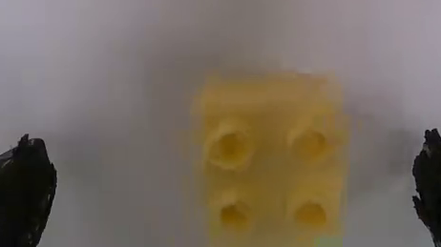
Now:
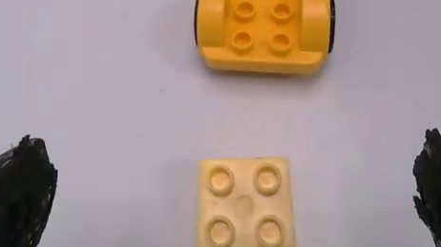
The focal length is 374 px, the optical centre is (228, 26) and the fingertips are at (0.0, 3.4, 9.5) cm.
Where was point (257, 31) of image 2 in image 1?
out of view
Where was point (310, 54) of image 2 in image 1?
out of view
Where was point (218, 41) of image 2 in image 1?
out of view
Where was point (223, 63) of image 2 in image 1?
out of view
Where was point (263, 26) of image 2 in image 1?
out of view
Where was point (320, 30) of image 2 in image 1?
out of view
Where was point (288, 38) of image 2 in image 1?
out of view
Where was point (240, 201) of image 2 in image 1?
[265, 171]
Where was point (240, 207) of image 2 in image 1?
[265, 177]
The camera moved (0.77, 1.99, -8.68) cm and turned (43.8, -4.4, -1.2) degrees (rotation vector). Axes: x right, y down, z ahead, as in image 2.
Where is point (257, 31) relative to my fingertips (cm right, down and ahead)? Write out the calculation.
In image 1: out of view, so can't triangulate
Depth by eye ~ 15.9 cm
Right of the camera = (x - centre x) * depth / focal length = (257 - 228) * 15.9 / 374 = 1.2 cm
Down from the camera = (y - centre y) * depth / focal length = (31 - 26) * 15.9 / 374 = 0.2 cm
From the fingertips = (right, down, depth) - fingertips = (1.2, 0.2, 15.9) - (0.0, 3.4, 9.5) = (1.2, -3.2, 6.4) cm
Would closing now pinch that exact spot? no
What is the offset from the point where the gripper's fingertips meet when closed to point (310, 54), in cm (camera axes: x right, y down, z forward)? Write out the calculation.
In image 1: out of view, so can't triangulate
Depth by eye ~ 15.2 cm
Right of the camera = (x - centre x) * depth / focal length = (310 - 228) * 15.2 / 374 = 3.3 cm
Down from the camera = (y - centre y) * depth / focal length = (54 - 26) * 15.2 / 374 = 1.1 cm
From the fingertips = (right, down, depth) - fingertips = (3.3, 1.1, 15.2) - (0.0, 3.4, 9.5) = (3.3, -2.3, 5.7) cm
Would closing now pinch that exact spot? no
